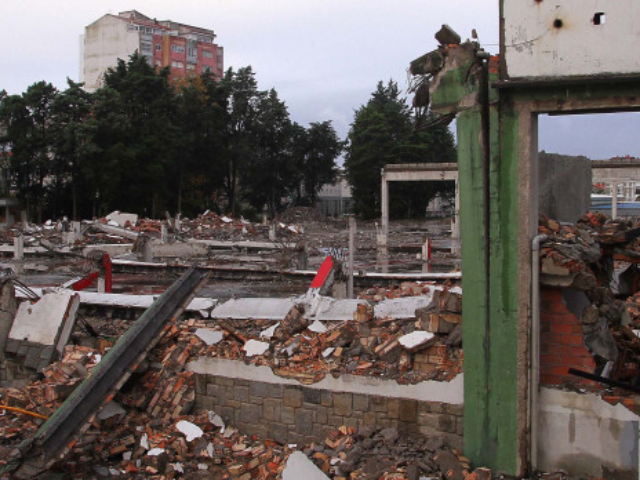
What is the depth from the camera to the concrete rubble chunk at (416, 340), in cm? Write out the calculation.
Edge pixels: (400, 346), (434, 333)
True size across the view ≈ 33.3 cm
Size in the image = sqrt((434 - 400)^2 + (346 - 333)^2) = 36 px
Focal length ≈ 750 px
Depth = focal length * true size / size in the image = 750 * 33.3 / 36 = 693.7 cm
